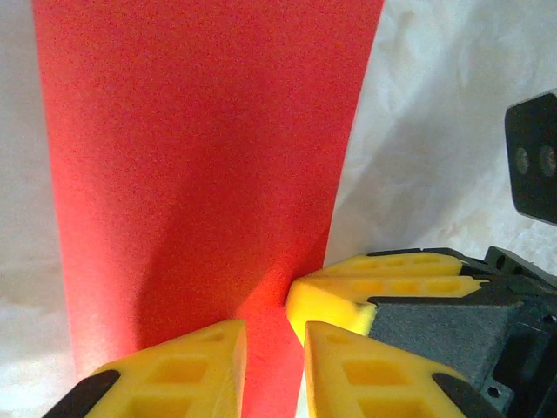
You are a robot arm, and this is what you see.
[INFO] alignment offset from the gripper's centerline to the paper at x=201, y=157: 2.0cm left; 4.5cm up
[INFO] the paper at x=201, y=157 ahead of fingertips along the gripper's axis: 1.8cm
